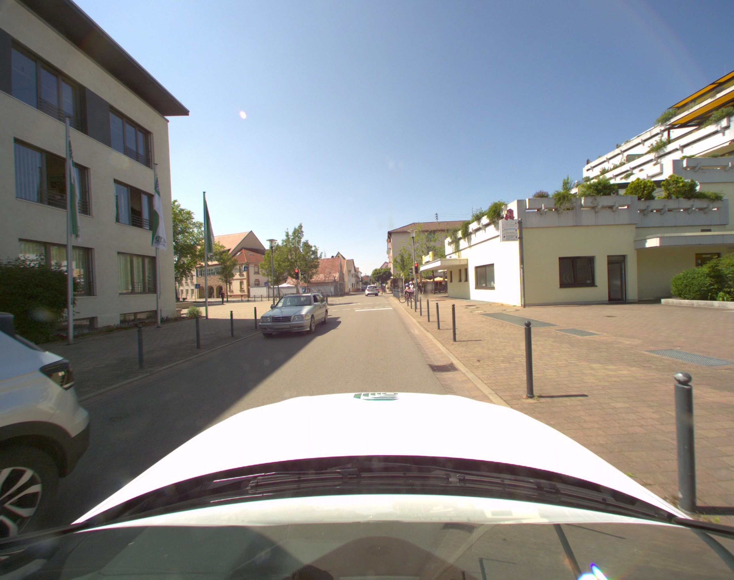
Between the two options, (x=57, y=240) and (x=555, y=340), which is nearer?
(x=555, y=340)

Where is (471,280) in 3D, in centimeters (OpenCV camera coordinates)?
(719, -57, 1976)

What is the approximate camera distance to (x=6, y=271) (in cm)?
768

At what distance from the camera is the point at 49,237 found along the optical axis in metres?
9.77

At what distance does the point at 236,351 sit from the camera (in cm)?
711

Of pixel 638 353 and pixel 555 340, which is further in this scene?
pixel 555 340

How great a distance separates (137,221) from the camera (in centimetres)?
1490

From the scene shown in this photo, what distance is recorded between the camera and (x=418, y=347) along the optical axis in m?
6.88

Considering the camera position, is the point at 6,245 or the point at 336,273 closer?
the point at 6,245

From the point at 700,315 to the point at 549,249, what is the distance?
19.6 ft

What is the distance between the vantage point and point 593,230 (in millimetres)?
13780

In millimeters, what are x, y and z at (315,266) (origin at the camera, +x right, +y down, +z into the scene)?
(-5344, -2061, 25931)

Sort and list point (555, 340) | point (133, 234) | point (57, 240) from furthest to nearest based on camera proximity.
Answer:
point (133, 234), point (57, 240), point (555, 340)

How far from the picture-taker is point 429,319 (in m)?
11.1

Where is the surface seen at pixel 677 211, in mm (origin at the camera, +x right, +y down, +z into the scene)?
(18117, -4491, 16276)

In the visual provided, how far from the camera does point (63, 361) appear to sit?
76.9 inches

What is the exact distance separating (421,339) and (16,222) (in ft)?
44.1

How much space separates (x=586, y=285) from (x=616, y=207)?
3.96 m

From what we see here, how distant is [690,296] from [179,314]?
25366 millimetres

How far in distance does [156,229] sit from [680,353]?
16.7 m

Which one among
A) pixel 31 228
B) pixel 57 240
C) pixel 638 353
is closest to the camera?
pixel 638 353

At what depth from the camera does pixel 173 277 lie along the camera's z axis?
15.7 m

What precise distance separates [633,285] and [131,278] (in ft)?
81.5
